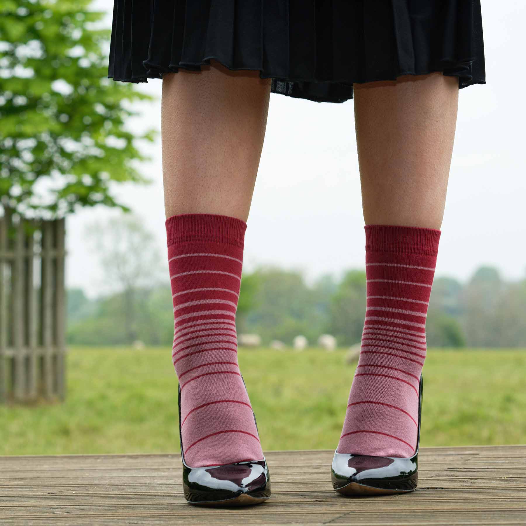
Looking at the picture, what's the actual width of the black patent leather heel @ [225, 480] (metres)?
The physical width of the black patent leather heel @ [225, 480] comes out to 0.089 m.
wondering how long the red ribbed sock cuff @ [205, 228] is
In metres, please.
In the real world, the longest dimension of the red ribbed sock cuff @ [205, 228] is about 0.084 m.
